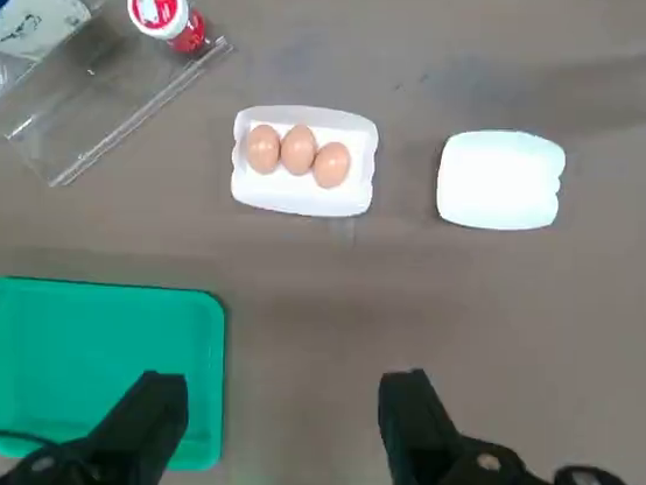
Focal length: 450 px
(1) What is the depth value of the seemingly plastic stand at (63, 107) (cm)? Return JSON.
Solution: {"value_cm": 55.7}
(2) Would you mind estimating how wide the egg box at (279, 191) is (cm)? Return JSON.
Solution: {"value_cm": 17.4}
